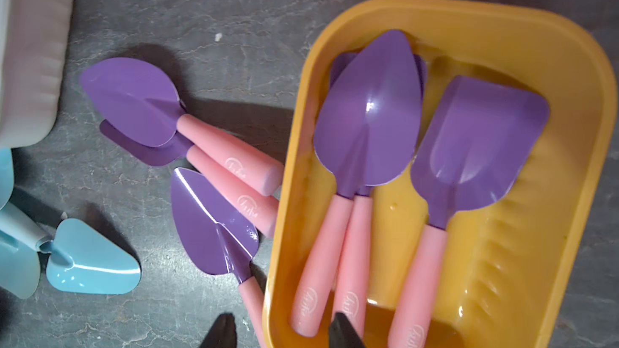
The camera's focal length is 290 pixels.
Horizontal direction for moving the purple-bladed shovel @ (367, 127) to the purple shovel @ (217, 235)? (left/right) left
Should the gripper go up or down in the frame to retreat from the purple-bladed shovel @ (367, 127)? down
Which way in the image, up or down, should the robot move the yellow box @ (514, 242) to put it at the purple-bladed shovel @ (367, 127)? up
hand left of the yellow box @ (514, 242)? yep
